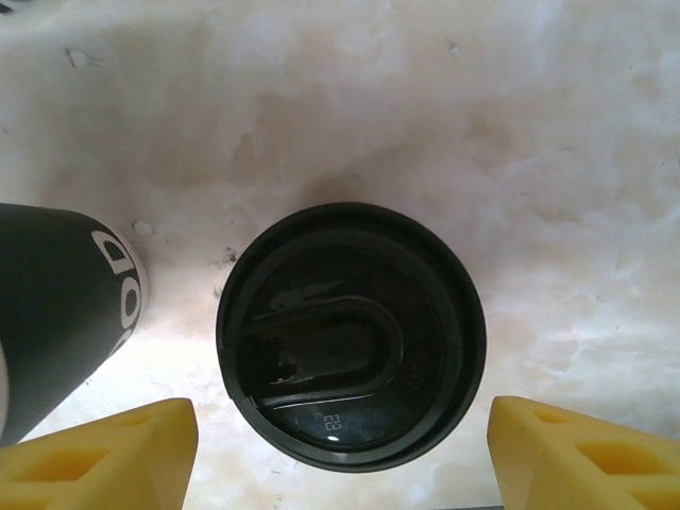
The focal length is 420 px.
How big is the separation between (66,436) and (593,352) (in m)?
0.198

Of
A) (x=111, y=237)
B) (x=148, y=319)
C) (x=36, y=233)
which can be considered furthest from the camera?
(x=148, y=319)

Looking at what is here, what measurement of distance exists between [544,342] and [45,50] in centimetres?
24.5

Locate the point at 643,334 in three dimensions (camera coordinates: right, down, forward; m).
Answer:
(0.136, 0.033, 0.185)

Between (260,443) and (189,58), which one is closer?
(189,58)

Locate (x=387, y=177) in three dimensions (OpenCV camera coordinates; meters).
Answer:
(0.020, -0.034, 0.175)

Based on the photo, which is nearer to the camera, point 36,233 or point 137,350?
point 36,233

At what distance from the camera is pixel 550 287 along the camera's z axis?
0.182 metres

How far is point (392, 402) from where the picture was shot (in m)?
0.138

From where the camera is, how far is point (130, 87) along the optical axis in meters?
0.171

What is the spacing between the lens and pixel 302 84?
17.0 cm

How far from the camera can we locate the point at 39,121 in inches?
6.80

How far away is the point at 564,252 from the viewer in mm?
180

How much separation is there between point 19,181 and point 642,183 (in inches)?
10.42

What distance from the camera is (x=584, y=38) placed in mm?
167

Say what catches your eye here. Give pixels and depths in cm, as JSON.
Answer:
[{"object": "loose black lid", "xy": [351, 335], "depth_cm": 13.7}]

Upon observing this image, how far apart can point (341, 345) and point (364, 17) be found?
0.422 ft

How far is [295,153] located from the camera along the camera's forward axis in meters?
0.174
